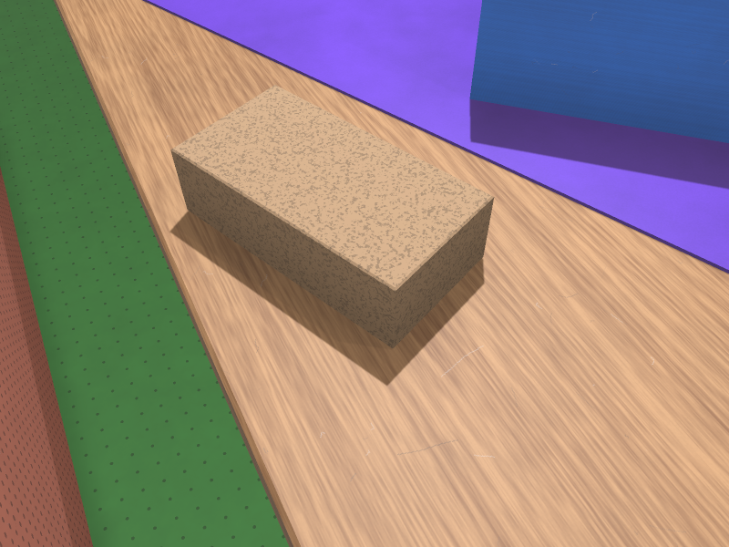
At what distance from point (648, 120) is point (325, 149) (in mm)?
177

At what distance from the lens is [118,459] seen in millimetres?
1061

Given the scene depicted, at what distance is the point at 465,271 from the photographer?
0.29 meters

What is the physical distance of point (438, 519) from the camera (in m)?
0.23

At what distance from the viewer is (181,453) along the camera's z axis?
1.07 m

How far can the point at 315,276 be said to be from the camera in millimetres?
277

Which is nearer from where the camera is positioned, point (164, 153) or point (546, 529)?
point (546, 529)

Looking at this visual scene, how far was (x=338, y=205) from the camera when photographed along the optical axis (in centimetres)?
27.2

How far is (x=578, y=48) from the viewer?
0.34 m

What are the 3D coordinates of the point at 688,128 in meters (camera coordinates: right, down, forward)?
(0.167, -0.075, 0.352)

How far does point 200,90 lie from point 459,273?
197mm

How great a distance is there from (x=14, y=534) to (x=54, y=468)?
282mm

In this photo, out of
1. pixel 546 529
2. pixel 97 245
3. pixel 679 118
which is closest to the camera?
pixel 546 529

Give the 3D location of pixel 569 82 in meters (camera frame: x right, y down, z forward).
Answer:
(0.106, -0.099, 0.353)

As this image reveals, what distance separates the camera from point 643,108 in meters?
0.35

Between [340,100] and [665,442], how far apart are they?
24.2 cm

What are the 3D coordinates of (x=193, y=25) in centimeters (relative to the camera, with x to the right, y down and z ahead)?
(-11.0, -15.9, 43.8)

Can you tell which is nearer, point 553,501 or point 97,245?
point 553,501

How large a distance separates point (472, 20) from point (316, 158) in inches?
7.99

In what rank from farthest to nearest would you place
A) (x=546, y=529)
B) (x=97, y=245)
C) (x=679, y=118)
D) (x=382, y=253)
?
(x=97, y=245), (x=679, y=118), (x=382, y=253), (x=546, y=529)

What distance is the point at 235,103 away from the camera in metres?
0.38
